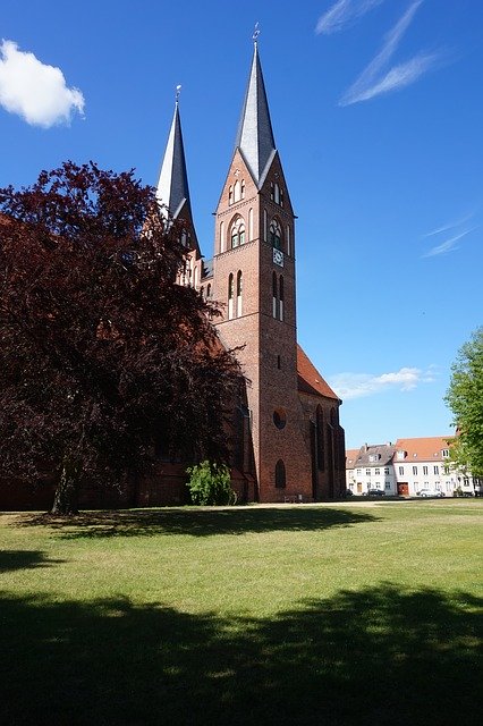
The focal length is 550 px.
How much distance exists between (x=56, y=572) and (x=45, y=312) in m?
7.07

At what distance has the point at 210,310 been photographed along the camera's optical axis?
52.9 feet

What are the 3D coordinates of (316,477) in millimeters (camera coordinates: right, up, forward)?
(5305, -8018, 38438)

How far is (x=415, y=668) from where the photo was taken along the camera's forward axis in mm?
3713

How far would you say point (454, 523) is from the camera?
15.2 m

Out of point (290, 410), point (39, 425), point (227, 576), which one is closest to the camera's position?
point (227, 576)

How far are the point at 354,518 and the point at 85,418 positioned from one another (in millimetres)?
9284

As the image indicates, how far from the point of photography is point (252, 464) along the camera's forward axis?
31.7 meters

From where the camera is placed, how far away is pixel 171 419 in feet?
42.8

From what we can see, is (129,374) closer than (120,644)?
No

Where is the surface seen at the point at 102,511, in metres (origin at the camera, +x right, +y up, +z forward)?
(-5.22, -5.56, 20.52)

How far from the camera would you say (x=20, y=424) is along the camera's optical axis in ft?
38.0

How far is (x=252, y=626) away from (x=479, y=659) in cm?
179

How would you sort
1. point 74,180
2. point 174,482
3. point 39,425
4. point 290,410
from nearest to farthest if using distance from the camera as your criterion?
point 39,425
point 74,180
point 174,482
point 290,410

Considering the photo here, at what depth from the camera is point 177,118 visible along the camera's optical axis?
43531 millimetres

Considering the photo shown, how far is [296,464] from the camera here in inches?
1359

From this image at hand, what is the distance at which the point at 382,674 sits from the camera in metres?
3.60

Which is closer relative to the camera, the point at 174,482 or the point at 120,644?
the point at 120,644

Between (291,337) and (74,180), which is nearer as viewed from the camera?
(74,180)

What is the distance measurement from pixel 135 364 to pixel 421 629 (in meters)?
9.07

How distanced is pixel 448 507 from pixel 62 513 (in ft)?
55.9

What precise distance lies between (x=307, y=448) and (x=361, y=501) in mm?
5085

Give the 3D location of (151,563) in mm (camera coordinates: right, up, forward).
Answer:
(-1310, -2909, 7941)
